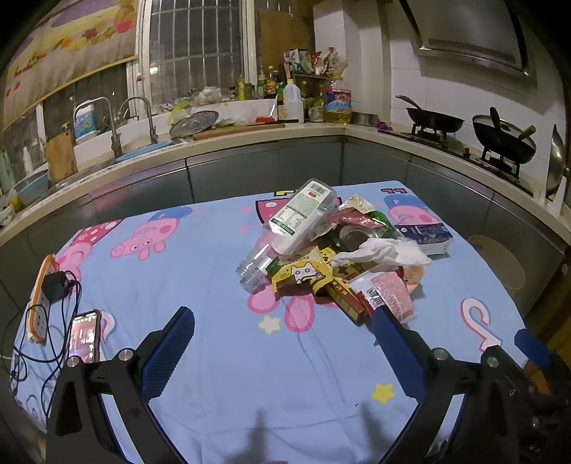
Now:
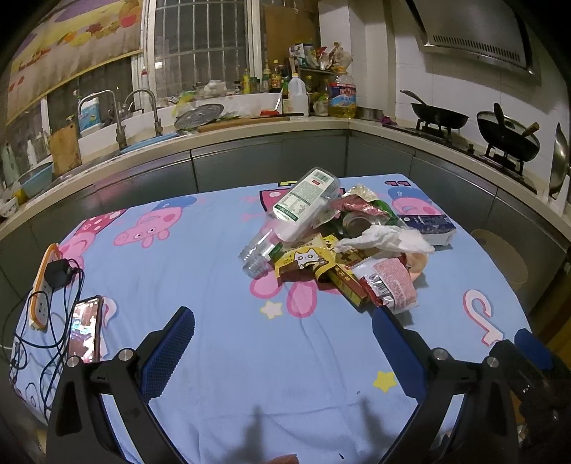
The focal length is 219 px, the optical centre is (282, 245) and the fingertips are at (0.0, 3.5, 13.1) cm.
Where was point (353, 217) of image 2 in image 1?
[350, 229]
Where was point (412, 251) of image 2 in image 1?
[409, 264]
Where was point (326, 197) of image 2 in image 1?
[322, 208]
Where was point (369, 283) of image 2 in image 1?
[367, 297]
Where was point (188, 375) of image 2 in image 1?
[189, 388]
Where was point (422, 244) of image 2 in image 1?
[419, 256]
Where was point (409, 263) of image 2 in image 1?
[406, 276]
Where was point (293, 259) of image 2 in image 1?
[290, 273]
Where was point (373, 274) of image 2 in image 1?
[371, 288]
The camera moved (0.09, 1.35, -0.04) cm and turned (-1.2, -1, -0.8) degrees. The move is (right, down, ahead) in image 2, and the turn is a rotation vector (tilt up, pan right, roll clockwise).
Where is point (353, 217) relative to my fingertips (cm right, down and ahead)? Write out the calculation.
Same point in image 1: (350, 229)
Lens distortion: small
Corrected for the turn = (350, 229) rotated by (1.2, 1, 0.8) degrees = (355, 225)
Shift in y = 225 - 217 = 8 px, too small to triangulate
Depth ≈ 31.8 cm
Right of the camera ≈ 10.8 cm
Down from the camera ≈ -4.2 cm
Offset = (right, down, depth) - fingertips = (10.8, -4.2, 31.8) - (0.0, 3.5, 13.1) = (10.8, -7.7, 18.7) cm
Between the fingers? no
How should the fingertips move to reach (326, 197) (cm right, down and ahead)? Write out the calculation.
Same point in image 1: (322, 208)
Lens distortion: small
Corrected for the turn = (322, 208) rotated by (1.2, 1, 0.8) degrees = (327, 204)
Shift in y = 204 - 197 = 7 px, too small to triangulate
Depth ≈ 33.6 cm
Right of the camera ≈ 6.9 cm
Down from the camera ≈ -7.6 cm
Offset = (right, down, depth) - fingertips = (6.9, -7.6, 33.6) - (0.0, 3.5, 13.1) = (6.9, -11.1, 20.5) cm
Between the fingers? no
